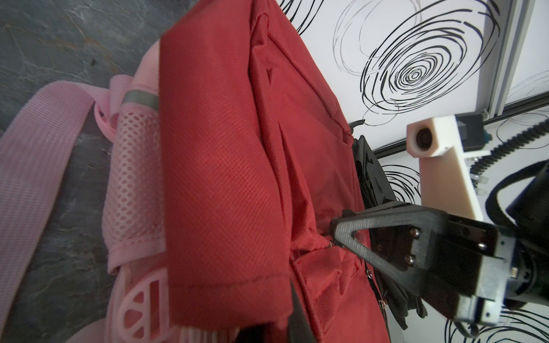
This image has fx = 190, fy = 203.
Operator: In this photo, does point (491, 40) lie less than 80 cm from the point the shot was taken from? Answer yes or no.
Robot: yes
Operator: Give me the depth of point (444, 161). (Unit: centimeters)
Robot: 17
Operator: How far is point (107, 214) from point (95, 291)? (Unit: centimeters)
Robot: 5
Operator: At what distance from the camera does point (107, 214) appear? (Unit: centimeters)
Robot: 10
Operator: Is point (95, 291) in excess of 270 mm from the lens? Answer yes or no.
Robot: no
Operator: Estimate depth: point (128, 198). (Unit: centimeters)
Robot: 10
